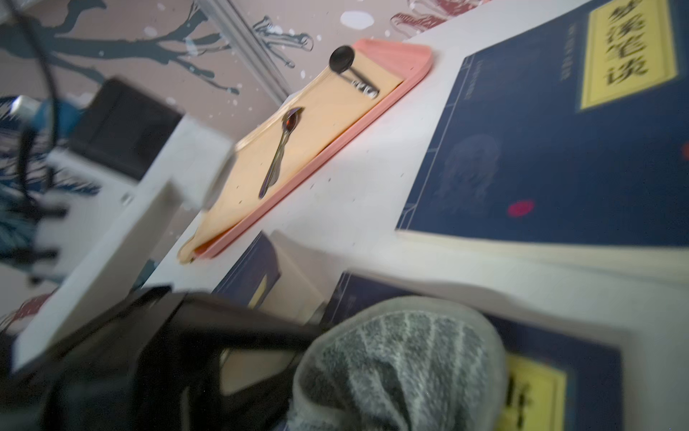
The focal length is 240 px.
Report the depth value at pixel (491, 270). Use a full sentence.
Answer:
From the look of it, pixel (491, 270) is 10.3 centimeters from the camera.
Please identify which of pixel (552, 252) and pixel (514, 158) is nearest the camera. Use a full sentence.
Answer:
Measured from the camera, the closer of pixel (552, 252) and pixel (514, 158) is pixel (552, 252).
What's the distance from my viewpoint to pixel (241, 200)? Use a full sentence.
Answer:
Pixel (241, 200) lies at roughly 30.6 centimeters from the camera.
I want the depth gap: how far behind pixel (365, 254) is pixel (85, 45)? Use a full sentence.
Answer:
The camera's distance to pixel (85, 45) is greater than its distance to pixel (365, 254) by 23.8 centimeters.
How far does the camera sit from pixel (136, 60)? Use a full sentence.
Answer:
Pixel (136, 60) appears at a camera distance of 43.2 centimeters.
How far are pixel (552, 252) and pixel (85, 45) from each other? Use a full sentence.
Answer:
Taking depth into account, pixel (552, 252) and pixel (85, 45) are 64.7 centimeters apart.
